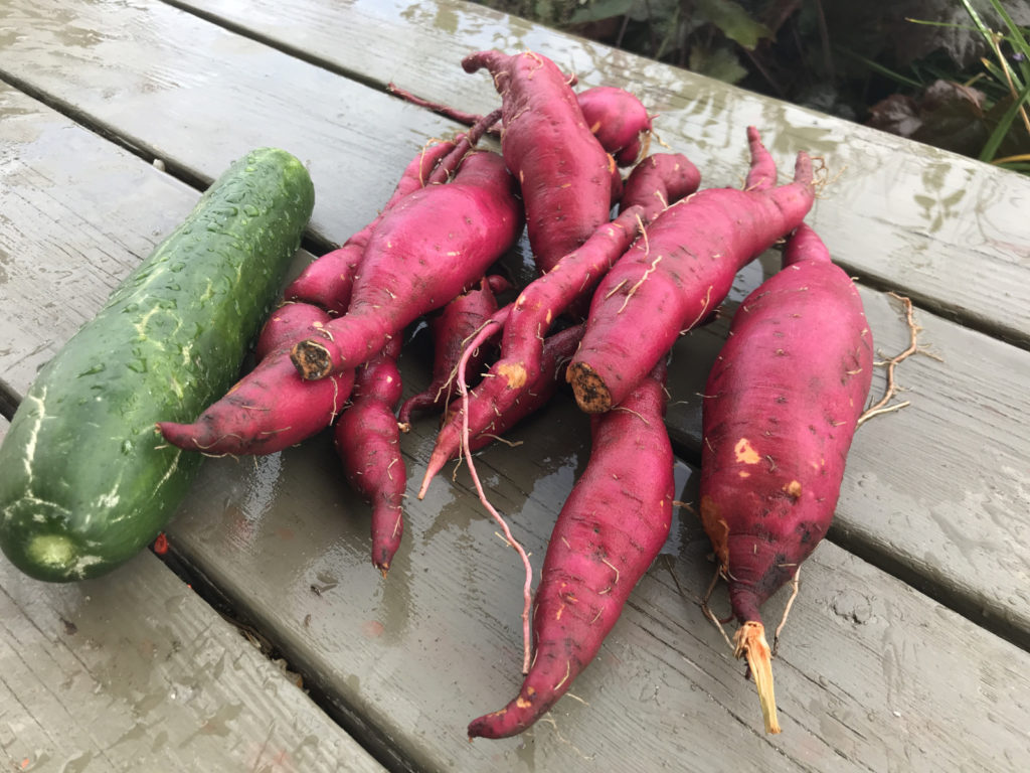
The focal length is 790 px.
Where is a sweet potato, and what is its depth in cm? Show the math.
Position in the image: (779, 431)
Edge pixels: (766, 728), (812, 233)
Size in pixels = √((812 − 766)² + (728 − 233)²) = 497 px
Physical size ≈ 19.2 cm
Depth = focal length × physical size ÷ size in pixels = 790 × 19.2 ÷ 497 = 30.5 cm
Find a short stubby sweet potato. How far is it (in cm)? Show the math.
Position in the image: (420, 262)
Edge pixels: (305, 377), (507, 171)
Size in pixels = √((507 − 305)² + (377 − 171)²) = 289 px
Physical size ≈ 13.0 cm
Depth = focal length × physical size ÷ size in pixels = 790 × 13.0 ÷ 289 = 35.5 cm
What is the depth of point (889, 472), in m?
0.349
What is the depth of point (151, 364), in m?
0.302
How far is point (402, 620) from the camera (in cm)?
30.0
